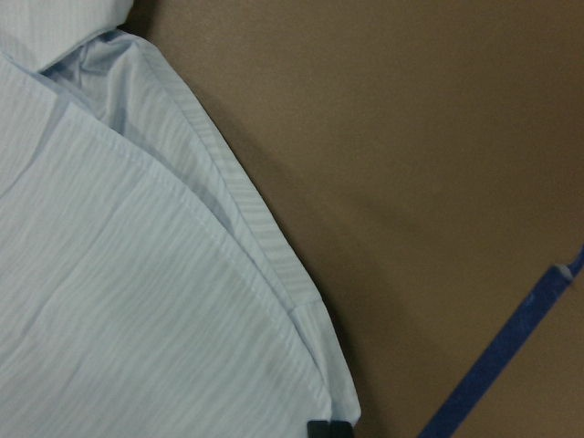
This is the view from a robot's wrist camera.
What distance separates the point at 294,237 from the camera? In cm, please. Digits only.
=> 19.4
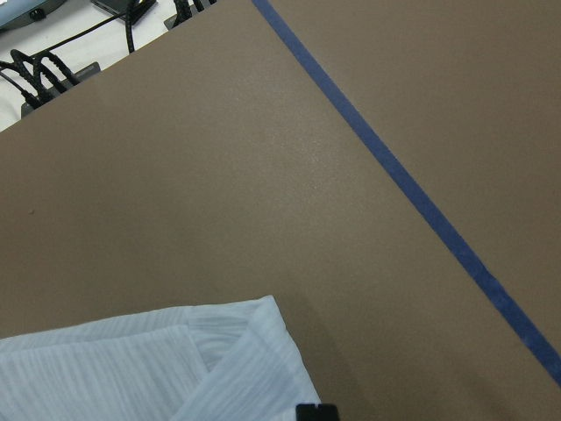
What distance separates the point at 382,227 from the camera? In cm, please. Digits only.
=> 23.5
